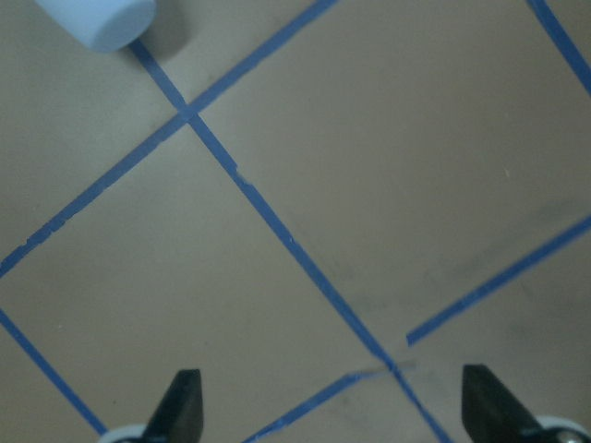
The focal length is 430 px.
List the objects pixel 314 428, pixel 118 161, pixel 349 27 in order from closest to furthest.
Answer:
pixel 349 27 < pixel 118 161 < pixel 314 428

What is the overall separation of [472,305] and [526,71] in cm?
17.3

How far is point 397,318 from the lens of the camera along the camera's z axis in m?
0.334

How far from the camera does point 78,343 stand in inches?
14.05

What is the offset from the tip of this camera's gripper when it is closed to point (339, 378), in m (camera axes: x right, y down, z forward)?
(0.022, 0.068, 0.185)

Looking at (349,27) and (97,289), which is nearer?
(349,27)

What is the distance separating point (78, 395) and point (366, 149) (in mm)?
315

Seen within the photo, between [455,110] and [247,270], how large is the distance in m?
0.195

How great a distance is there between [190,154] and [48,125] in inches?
4.46

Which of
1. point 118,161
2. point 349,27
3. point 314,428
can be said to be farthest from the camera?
point 314,428

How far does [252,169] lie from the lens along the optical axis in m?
0.323

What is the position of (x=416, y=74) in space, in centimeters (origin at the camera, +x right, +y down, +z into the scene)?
(8.5, -10.6, 30.4)

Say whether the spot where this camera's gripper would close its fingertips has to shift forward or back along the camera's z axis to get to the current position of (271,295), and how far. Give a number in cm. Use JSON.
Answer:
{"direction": "forward", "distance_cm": 17.8}

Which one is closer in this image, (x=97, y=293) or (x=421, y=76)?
(x=421, y=76)

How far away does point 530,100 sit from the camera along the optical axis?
0.988 ft

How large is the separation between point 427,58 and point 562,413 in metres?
0.294

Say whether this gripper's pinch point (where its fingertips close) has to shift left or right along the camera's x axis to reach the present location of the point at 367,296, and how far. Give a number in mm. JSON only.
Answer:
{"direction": "right", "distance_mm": 43}

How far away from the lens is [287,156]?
32.0 cm

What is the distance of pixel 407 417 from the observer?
0.347 metres

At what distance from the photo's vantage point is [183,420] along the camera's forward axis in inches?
4.84

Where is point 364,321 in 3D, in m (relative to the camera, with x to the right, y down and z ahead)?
(0.053, 0.077, 0.336)

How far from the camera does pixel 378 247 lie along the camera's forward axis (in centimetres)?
32.6

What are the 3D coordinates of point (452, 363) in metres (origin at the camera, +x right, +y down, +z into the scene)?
(0.122, 0.110, 0.337)

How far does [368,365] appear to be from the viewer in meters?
0.342

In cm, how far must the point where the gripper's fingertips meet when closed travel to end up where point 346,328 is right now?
18.1

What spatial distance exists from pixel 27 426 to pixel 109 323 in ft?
0.421

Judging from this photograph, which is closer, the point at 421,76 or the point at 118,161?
the point at 421,76
